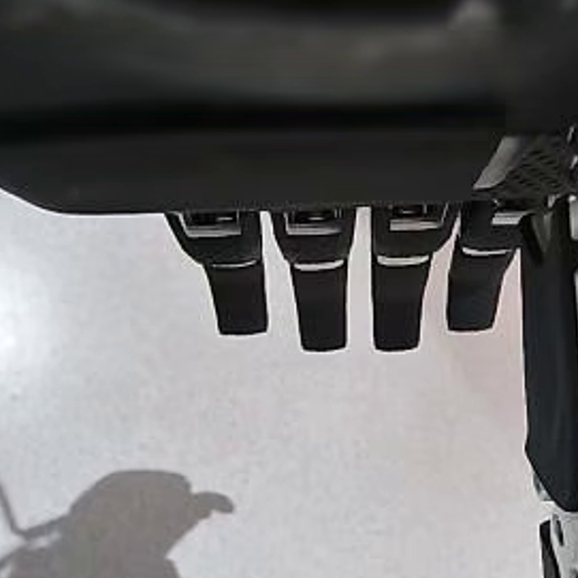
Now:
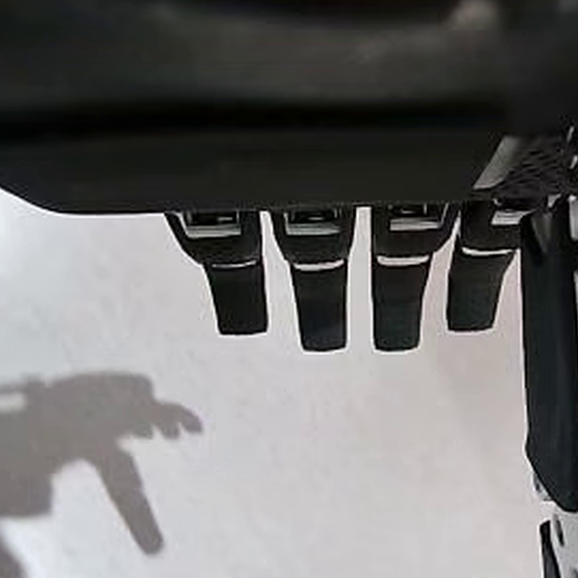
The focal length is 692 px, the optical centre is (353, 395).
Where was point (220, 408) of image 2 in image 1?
[261, 451]
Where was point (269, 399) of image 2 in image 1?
[314, 435]
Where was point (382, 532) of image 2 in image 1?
[443, 552]
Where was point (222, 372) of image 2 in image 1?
[260, 411]
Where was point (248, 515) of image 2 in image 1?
[309, 549]
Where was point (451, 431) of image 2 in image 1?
[494, 445]
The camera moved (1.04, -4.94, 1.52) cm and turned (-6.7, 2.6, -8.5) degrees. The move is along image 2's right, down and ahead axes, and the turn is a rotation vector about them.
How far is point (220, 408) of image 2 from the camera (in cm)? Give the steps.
Same point in image 1: (261, 451)
Lens distortion: small
With the camera's turn undone = (261, 451) rotated by (6.7, -2.6, 8.5) degrees = (228, 354)
Shift in y = 354 - 408 = -54 px
Pixels from centre = 354 - 395 = -41 px
Depth = (focal length × move down - pixels from centre × move ahead) / shift = (692 × (-4.94) - (-41) × 1.52) / (-54) = (-3418.48 - (-62.32)) / (-54) = -3356.16 / (-54) = 62.2 cm
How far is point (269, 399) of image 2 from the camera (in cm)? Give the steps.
Same point in image 1: (314, 435)
Lens distortion: small
With the camera's turn undone = (314, 435) rotated by (6.7, -2.6, 8.5) degrees = (283, 346)
Shift in y = 346 - 399 = -53 px
Pixels from centre = 346 - 395 = -49 px
Depth = (focal length × move down - pixels from centre × move ahead) / shift = (692 × (-4.94) - (-49) × 1.52) / (-53) = (-3418.48 - (-74.48)) / (-53) = -3344 / (-53) = 63.1 cm
